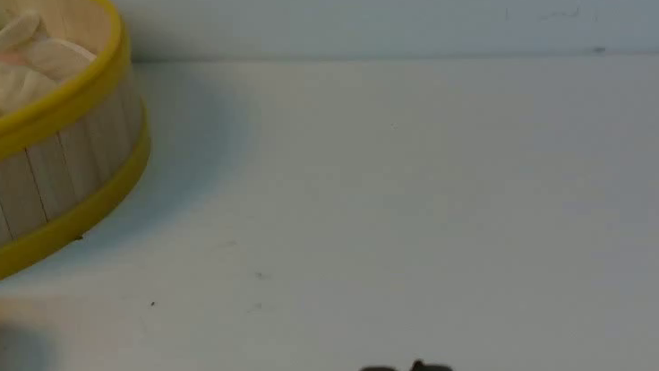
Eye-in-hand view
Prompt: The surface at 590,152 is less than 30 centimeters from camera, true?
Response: No

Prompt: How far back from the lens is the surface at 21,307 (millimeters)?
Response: About 375 millimeters

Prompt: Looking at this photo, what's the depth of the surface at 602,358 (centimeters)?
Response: About 32.3 centimeters

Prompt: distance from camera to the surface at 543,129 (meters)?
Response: About 0.486 meters

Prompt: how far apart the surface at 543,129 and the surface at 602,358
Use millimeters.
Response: About 195 millimeters

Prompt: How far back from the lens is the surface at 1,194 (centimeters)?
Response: About 38.2 centimeters

